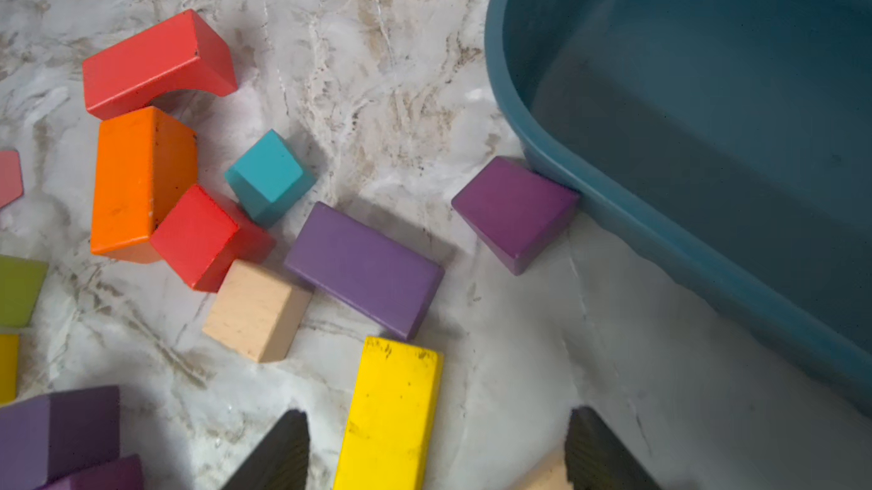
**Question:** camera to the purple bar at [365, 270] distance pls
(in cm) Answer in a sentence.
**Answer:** The camera sees the purple bar at [365, 270] at a depth of 16.9 cm.

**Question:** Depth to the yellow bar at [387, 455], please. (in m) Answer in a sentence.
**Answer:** From the lens, the yellow bar at [387, 455] is about 0.149 m away.

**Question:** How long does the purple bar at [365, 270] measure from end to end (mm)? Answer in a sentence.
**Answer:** Taking its longest dimension, the purple bar at [365, 270] measures about 61 mm.

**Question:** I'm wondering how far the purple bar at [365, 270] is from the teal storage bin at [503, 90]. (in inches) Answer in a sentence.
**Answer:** Between the teal storage bin at [503, 90] and the purple bar at [365, 270], the distance is 3.5 in.

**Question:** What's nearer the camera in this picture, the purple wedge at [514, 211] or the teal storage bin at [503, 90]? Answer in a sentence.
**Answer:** Between the purple wedge at [514, 211] and the teal storage bin at [503, 90], the one closer to the camera is the teal storage bin.

